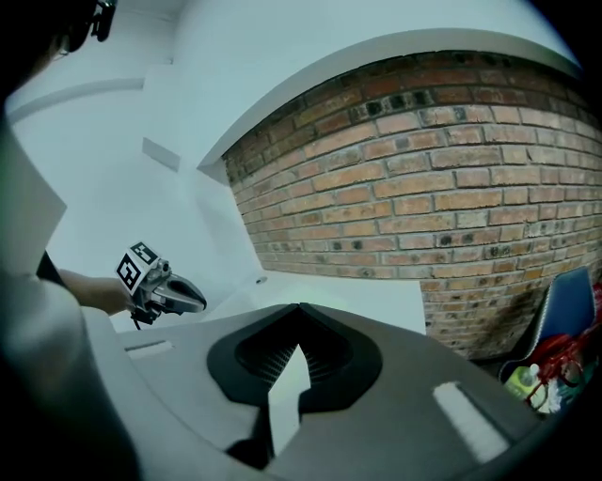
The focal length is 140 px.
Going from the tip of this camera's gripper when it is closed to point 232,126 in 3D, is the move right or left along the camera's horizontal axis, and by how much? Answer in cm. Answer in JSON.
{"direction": "left", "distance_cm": 22.6}

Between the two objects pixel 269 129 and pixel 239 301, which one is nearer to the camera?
pixel 269 129

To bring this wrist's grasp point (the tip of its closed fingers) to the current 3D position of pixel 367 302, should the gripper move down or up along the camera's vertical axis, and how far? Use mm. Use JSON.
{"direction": "down", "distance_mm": 168}

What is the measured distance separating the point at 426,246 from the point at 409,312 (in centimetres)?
20.7

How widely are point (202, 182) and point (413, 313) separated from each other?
3.248ft

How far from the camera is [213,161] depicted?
1.903ft

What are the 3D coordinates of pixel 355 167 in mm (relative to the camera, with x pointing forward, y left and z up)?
(387, -155, 201)

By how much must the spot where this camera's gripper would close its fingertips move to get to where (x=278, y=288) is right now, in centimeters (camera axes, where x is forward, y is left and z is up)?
(51.9, 10.6, -20.0)

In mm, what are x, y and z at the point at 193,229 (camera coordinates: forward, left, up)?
(576, 525, 23)

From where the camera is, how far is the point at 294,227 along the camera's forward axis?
593 mm

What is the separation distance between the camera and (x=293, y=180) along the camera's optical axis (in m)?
0.51

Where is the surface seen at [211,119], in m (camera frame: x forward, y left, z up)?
(0.390, 0.349, 0.436)

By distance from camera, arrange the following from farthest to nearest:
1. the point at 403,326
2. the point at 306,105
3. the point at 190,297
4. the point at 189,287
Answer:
the point at 306,105 > the point at 403,326 > the point at 189,287 > the point at 190,297

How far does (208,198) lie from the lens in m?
0.62

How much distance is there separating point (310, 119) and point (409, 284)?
645 millimetres

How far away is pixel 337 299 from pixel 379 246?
0.771 ft

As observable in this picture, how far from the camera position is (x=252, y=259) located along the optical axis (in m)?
0.81

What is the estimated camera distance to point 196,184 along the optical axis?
573 mm

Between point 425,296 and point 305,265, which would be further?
point 305,265

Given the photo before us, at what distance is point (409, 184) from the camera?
328 mm

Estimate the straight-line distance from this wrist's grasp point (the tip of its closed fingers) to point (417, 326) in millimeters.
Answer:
391

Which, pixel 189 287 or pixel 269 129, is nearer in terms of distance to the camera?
pixel 189 287

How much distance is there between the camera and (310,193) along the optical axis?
0.50m

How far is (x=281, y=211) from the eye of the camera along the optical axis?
1.950 feet

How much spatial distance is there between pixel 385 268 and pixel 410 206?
23.2cm

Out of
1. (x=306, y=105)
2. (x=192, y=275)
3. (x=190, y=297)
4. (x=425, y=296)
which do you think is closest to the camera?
(x=190, y=297)

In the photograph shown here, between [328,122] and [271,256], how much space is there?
65.2 centimetres
